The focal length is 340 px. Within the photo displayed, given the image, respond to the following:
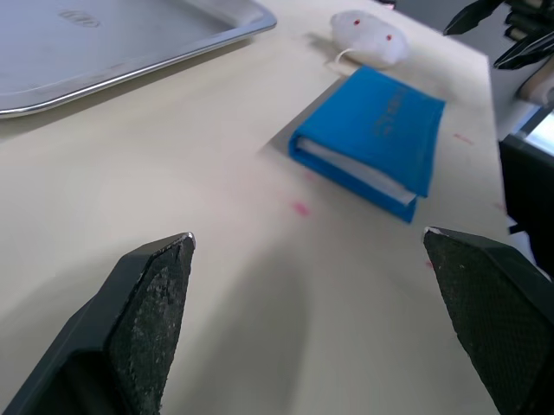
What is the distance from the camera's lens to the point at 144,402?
64 millimetres

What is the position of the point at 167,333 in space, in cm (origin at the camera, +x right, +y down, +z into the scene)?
(-2.6, 2.9, 7.8)

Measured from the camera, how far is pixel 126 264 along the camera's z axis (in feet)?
0.23

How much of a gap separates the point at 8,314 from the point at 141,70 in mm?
133

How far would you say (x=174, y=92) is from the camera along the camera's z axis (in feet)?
0.69

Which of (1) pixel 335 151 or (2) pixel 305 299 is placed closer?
(2) pixel 305 299

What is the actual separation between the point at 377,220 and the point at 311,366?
100mm

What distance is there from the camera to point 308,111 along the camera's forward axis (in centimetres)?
25.5

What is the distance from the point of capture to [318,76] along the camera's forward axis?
310mm

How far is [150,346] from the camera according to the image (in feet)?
0.22

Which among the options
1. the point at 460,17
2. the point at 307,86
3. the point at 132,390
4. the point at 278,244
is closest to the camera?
the point at 132,390

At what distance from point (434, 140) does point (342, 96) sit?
72mm

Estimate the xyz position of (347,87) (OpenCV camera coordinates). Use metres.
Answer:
(0.052, -0.092, 0.259)

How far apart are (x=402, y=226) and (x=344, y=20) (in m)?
0.27

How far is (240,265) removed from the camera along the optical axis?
14.0 cm

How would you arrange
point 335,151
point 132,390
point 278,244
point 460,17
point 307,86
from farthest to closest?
point 460,17, point 307,86, point 335,151, point 278,244, point 132,390

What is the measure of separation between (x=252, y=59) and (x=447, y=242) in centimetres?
25.1

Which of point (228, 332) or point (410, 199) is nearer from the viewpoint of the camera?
point (228, 332)

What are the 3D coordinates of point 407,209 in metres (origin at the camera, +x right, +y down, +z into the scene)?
(0.075, 0.001, 0.198)

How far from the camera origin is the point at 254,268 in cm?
14.2

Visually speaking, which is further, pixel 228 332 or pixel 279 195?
pixel 279 195

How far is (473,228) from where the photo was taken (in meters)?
0.22
